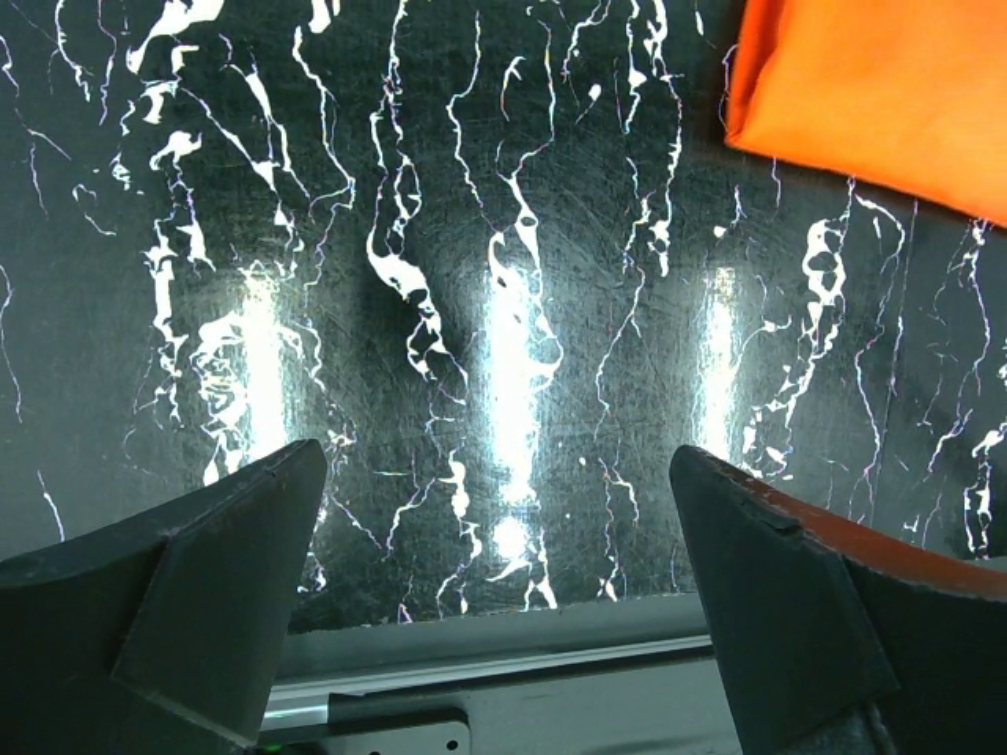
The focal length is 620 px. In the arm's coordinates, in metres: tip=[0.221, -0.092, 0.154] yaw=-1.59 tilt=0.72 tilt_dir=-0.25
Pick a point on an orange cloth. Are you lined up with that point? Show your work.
Orange cloth: pixel (875, 90)
Going straight down, the gripper lands at: (439, 373)
Gap right in the image ≈ 0.196 m
Gap up in the image ≈ 0.133 m
Image right, in the arm's axes = (cos(yaw), sin(yaw)) = (cos(-1.59), sin(-1.59)) = (-0.019, -1.000)
Image up, in the arm's axes = (-sin(yaw), cos(yaw)) = (1.000, -0.019)
Move = gap right × image right + gap up × image up = 0.196 × (-0.019, -1.000) + 0.133 × (1.000, -0.019) = (0.129, -0.199) m
Goal = tip + move = (0.221, -0.092) + (0.129, -0.199) = (0.350, -0.291) m
Length of the move = √(0.129² + (-0.199)²) = 0.237 m
Lined up (within 0.02 m)? 0.237 ≥ 0.02, so no
